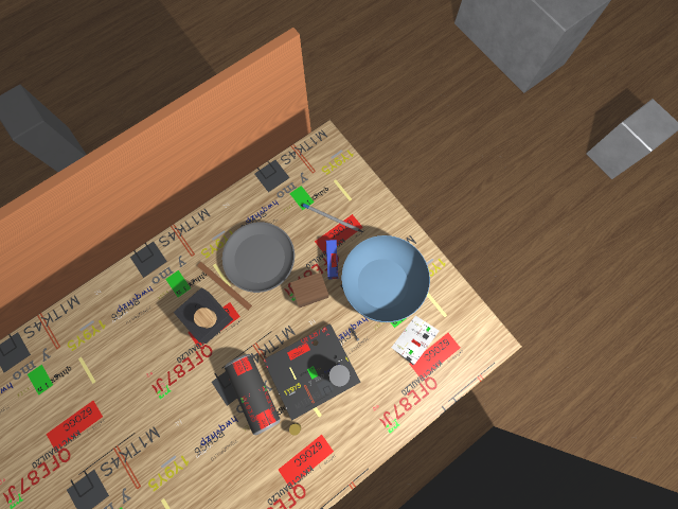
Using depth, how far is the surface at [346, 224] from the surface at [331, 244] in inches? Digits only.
2.4
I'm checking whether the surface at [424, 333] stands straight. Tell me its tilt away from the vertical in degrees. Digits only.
63
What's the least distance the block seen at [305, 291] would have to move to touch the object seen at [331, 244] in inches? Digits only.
0.4
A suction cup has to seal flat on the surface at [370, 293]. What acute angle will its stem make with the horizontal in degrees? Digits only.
90
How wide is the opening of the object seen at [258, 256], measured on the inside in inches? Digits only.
5.5
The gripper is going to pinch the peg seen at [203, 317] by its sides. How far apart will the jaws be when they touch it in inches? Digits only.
1.3
